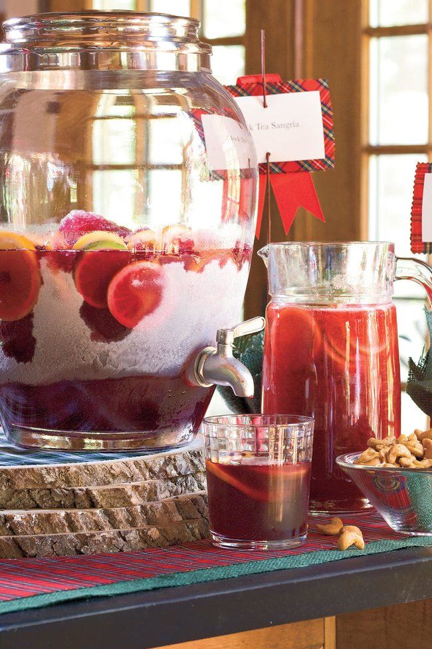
The z-distance from the camera to the plaid fabric tag near (x=285, y=88) is 140 centimetres.
Along the camera's viewing axis, the white label card near (x=286, y=126) is 140 centimetres out.
The drinking glass lies at roughly 109 centimetres from the camera.
The distance of the drinking glass near (x=258, y=480) from the plaid fabric tag near (x=285, y=88) is about 45 centimetres.
The depth of pixel (x=270, y=356) is 122 centimetres.
A string stretched from the white label card near (x=286, y=126) to pixel (x=294, y=520) would measure 43 centimetres.
The distance from the camera to pixel (x=35, y=220) comes out to 120 centimetres.
